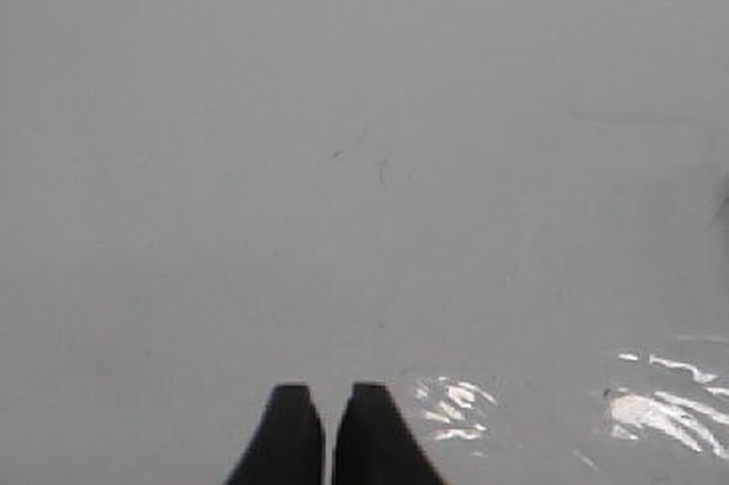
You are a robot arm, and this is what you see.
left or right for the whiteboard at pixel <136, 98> Left.
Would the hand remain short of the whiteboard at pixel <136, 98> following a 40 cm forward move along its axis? No.
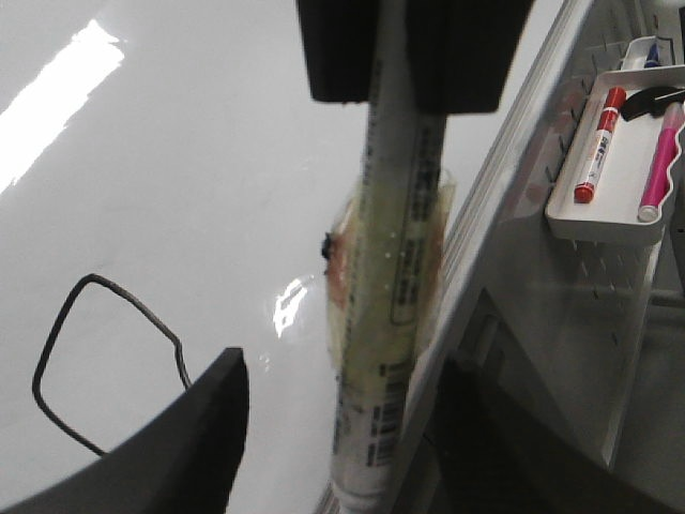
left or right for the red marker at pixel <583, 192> Right.
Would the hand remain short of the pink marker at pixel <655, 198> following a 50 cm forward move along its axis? No.
